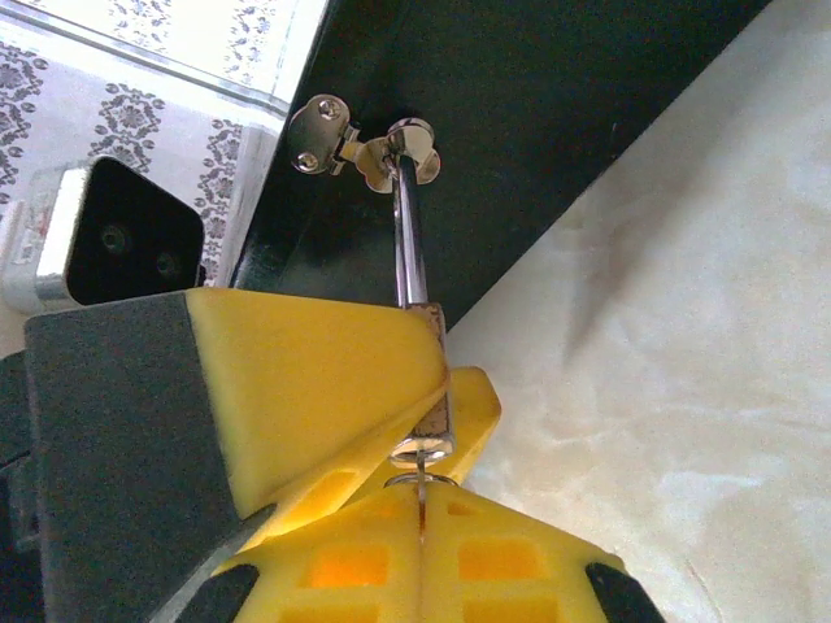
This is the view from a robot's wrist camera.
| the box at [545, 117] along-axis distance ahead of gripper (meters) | 0.064 |
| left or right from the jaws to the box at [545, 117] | right |
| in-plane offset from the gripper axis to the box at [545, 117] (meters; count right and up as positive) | 0.031, 0.062 |
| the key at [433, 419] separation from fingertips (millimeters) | 17 |
